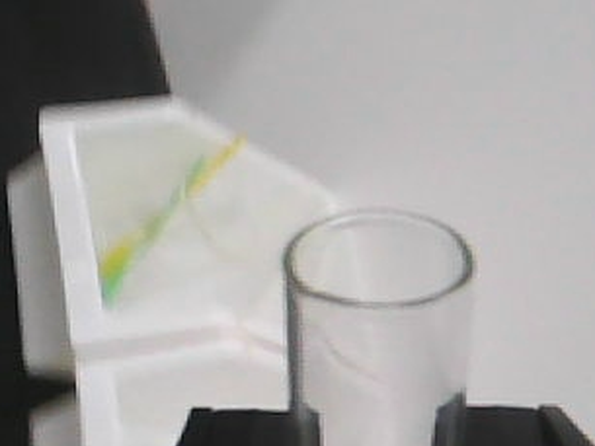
> How far from the camera would you say the spot at (295, 86) is?
30.1 inches.
> depth of the spot at (254, 32)
31.5 inches.
> What's the camera's distance to the spot at (531, 332)?
24.2 inches.
> Which lies at the greater depth: the spot at (235, 185) or the spot at (238, 36)?
The spot at (238, 36).
> How far is the spot at (562, 141) from where the picture was taken?
25.2 inches.
